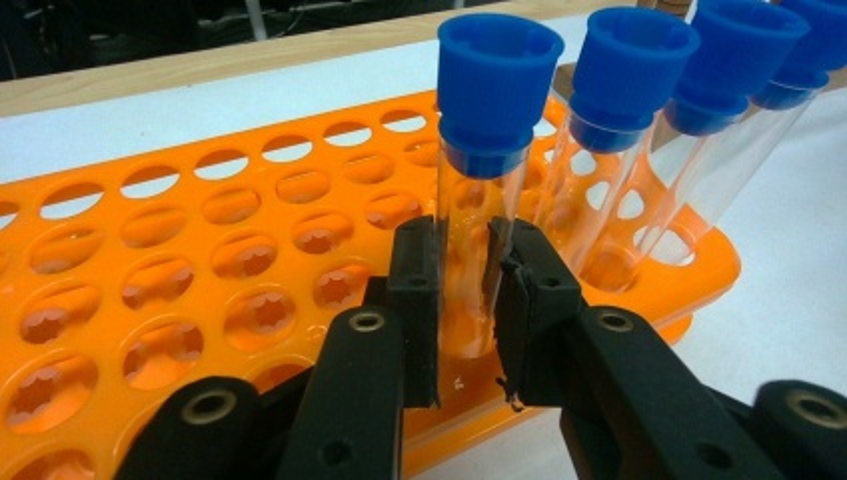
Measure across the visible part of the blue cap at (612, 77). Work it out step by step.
Actual size ≈ 1.2 cm
Edges: (575, 68), (670, 92)
Size in the image = √((670 − 575)² + (92 − 68)²) = 98 px
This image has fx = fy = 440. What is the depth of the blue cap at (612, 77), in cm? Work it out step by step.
Distance = focal length × actual size ÷ size in the image = 440 × 1.2 ÷ 98 = 5.4 cm
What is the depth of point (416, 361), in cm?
8.0
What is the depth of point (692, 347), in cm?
15.8
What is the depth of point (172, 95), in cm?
26.9
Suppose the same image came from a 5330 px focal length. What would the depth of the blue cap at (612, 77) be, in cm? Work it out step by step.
Distance = focal length × actual size ÷ size in the image = 5330 × 1.2 ÷ 98 = 65.3 cm
